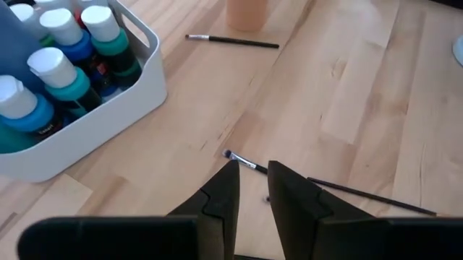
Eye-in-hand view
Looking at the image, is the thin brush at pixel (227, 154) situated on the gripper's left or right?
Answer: left
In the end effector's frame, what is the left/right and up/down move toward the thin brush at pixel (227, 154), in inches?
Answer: left: 0.7 in, then down: 2.3 in
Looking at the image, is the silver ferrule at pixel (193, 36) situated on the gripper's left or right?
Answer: left
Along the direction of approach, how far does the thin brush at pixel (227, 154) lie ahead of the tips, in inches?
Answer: 5.7 in
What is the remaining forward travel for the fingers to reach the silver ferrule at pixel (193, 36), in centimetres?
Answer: 28.5 cm
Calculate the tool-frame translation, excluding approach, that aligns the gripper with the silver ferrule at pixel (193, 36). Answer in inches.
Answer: left: 2.8 in, then up: 2.8 in
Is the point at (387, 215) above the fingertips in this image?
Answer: no
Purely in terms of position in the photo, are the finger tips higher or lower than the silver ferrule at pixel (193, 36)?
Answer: lower
